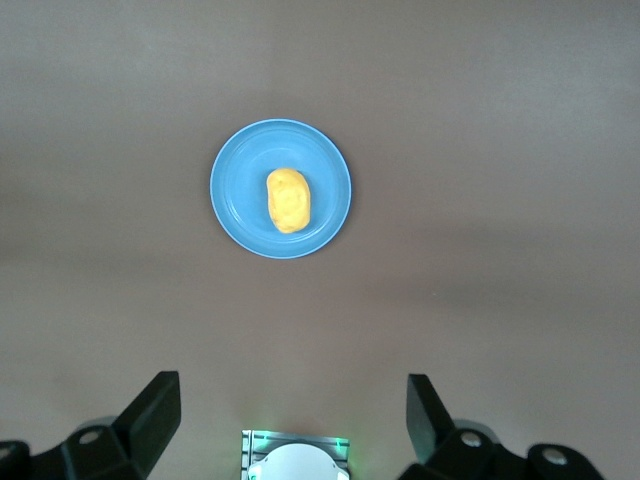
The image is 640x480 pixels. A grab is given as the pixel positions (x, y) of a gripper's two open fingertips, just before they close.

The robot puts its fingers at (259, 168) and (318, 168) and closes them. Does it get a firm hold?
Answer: No

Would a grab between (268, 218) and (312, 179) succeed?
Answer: Yes

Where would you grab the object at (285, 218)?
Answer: [[263, 201], [317, 197]]

